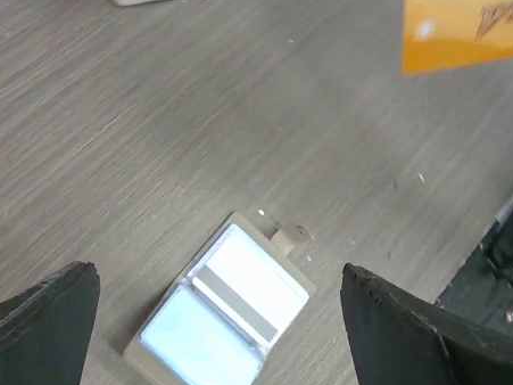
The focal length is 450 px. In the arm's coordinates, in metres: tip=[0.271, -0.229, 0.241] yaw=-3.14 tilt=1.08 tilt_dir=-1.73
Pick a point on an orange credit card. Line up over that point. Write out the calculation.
Orange credit card: at (489, 10)
Spot straight below the gripper: (140, 287)
Gap right in the image ≈ 0.138 m
Gap up in the image ≈ 0.130 m
Image right, in the arm's axes = (cos(yaw), sin(yaw)) = (cos(-3.14), sin(-3.14)) = (-1.000, -0.002)
Image up, in the arm's axes = (-sin(yaw), cos(yaw)) = (0.002, -1.000)
Move = gap right * image right + gap up * image up = 0.138 * (-1.000, -0.002) + 0.130 * (0.002, -1.000) = (-0.138, -0.130) m
Target = tip + move = (0.271, -0.229) + (-0.138, -0.130) = (0.133, -0.359) m
Distance to move = sqrt((-0.138)^2 + (-0.130)^2) = 0.190 m
Lined up before the move (within 0.02 m)? 0.190 >= 0.02, so no
